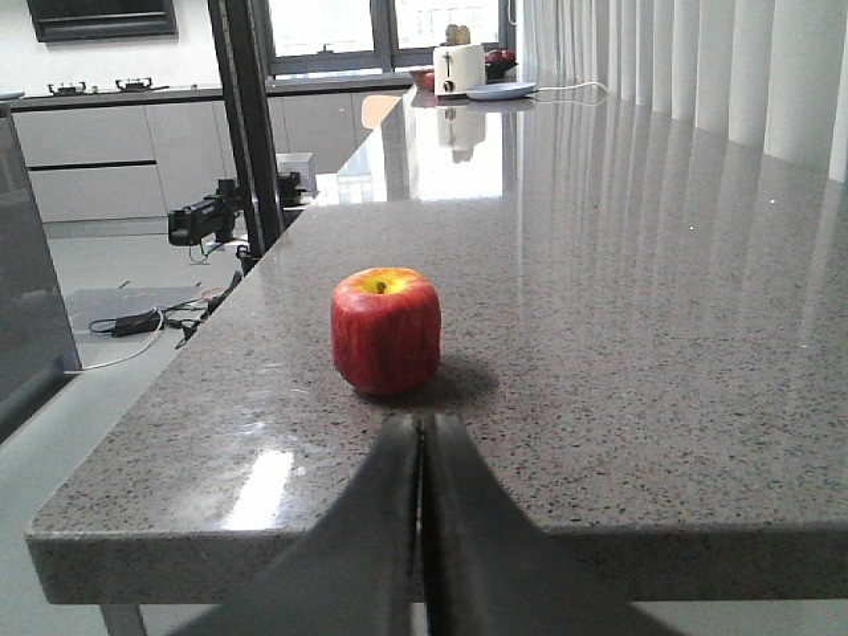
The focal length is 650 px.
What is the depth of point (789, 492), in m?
0.275
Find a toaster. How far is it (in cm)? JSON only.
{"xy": [457, 66], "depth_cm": 214.5}
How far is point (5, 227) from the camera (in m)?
2.035
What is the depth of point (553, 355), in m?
0.408
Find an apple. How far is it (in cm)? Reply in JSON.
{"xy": [387, 333], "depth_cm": 34.2}
